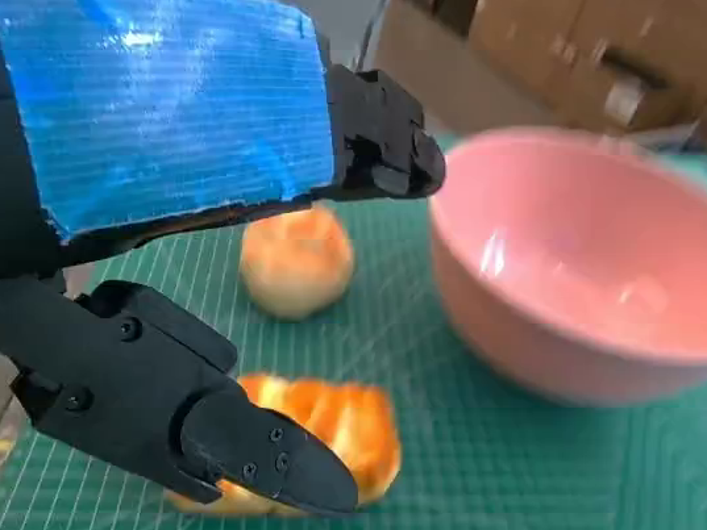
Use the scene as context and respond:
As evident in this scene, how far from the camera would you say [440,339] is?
13.09 inches

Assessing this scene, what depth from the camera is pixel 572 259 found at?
0.38m

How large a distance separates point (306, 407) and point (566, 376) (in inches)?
4.93

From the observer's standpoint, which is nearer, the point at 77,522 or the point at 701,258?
the point at 77,522

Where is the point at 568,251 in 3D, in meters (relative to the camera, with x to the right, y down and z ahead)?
(0.156, -0.009, 0.379)

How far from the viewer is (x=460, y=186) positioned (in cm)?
33.6

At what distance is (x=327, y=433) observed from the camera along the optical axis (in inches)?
8.70

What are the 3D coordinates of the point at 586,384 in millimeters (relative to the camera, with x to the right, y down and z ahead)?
(112, 57, 247)

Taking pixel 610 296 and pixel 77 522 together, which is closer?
pixel 77 522

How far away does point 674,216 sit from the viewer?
1.134 feet

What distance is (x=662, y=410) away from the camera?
312mm

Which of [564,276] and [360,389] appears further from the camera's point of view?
[564,276]

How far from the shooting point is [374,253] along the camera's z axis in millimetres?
389

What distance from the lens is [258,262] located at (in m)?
0.32

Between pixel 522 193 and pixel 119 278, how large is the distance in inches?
11.17

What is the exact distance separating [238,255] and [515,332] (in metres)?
0.20

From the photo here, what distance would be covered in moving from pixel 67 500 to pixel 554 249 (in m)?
0.34

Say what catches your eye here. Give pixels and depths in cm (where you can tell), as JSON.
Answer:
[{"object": "oblong glazed loaf", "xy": [331, 442]}, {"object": "pink bowl", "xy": [606, 272], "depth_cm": 36.8}, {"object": "round bun", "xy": [298, 259], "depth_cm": 31.6}]
